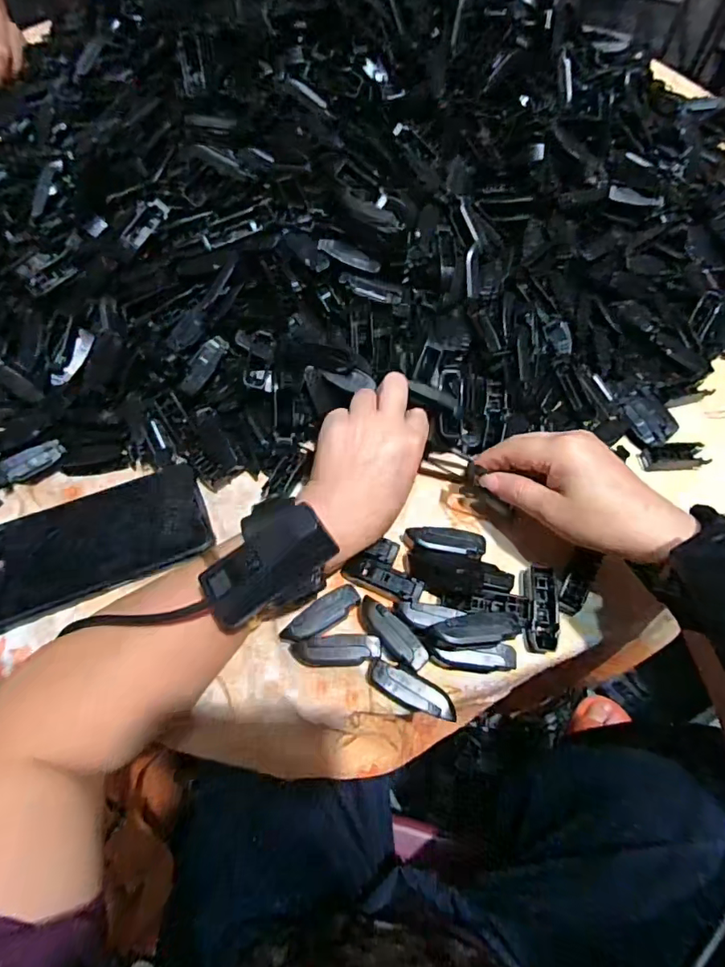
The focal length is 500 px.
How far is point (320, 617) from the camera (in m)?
0.325
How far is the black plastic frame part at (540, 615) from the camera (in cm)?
33.5
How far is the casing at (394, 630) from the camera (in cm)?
32.5
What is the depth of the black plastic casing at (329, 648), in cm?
32.2
